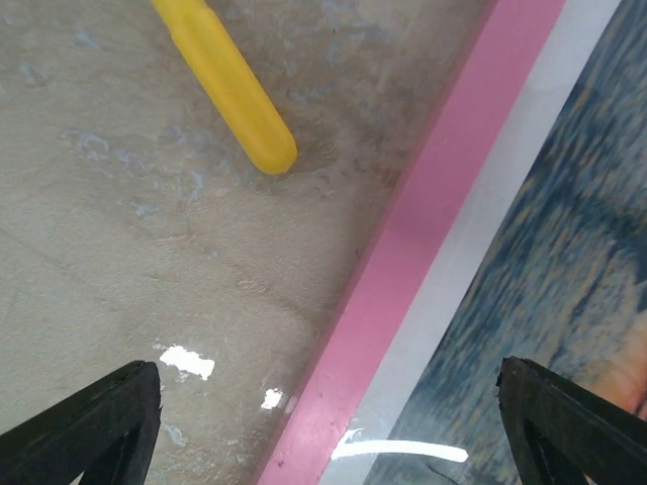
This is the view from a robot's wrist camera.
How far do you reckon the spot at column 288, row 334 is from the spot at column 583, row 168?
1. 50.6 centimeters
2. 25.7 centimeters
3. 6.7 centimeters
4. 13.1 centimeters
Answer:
4
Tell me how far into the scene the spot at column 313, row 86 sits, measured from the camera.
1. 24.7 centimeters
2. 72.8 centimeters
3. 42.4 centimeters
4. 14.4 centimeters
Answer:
4
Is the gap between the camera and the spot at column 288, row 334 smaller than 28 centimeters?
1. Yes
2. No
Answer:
1
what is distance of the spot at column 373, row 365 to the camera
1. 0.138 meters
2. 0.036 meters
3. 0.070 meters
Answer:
1
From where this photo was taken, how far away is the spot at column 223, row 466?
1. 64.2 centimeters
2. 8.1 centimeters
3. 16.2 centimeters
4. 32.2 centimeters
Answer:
3
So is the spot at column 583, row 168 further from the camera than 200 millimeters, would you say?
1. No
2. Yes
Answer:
1
